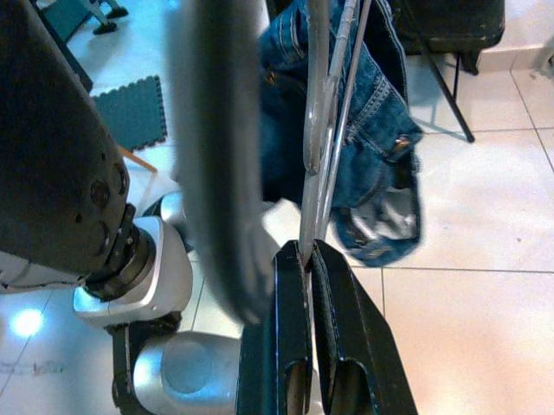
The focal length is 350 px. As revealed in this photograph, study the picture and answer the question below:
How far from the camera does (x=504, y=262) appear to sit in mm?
899

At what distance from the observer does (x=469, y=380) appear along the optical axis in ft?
2.595

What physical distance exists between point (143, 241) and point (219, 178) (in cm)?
27.0

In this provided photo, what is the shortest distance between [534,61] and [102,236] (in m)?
1.467

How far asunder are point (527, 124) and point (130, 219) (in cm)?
121.4

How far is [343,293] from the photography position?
8.0cm

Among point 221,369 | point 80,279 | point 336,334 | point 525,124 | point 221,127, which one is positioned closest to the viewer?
point 336,334

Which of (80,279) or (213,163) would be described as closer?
(213,163)

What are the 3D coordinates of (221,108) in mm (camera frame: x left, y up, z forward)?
(15, 26, 96)

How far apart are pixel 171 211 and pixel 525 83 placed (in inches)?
50.33

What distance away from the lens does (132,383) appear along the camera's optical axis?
345mm

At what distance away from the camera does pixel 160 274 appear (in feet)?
1.134

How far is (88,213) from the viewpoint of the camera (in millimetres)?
230

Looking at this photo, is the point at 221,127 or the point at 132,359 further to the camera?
the point at 132,359

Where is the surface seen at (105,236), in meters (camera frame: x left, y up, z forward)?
(0.121, -0.024, 0.252)

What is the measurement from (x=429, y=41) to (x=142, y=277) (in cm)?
99.7

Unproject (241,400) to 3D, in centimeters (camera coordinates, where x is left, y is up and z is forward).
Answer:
(0.6, -3.7, 6.5)

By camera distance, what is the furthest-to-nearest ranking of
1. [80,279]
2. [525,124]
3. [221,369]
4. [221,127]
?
[525,124]
[221,369]
[80,279]
[221,127]

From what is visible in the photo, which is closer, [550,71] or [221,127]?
[221,127]

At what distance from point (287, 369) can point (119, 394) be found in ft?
1.227

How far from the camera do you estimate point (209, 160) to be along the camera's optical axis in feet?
0.326

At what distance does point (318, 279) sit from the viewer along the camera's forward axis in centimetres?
8.7

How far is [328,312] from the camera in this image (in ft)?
0.247
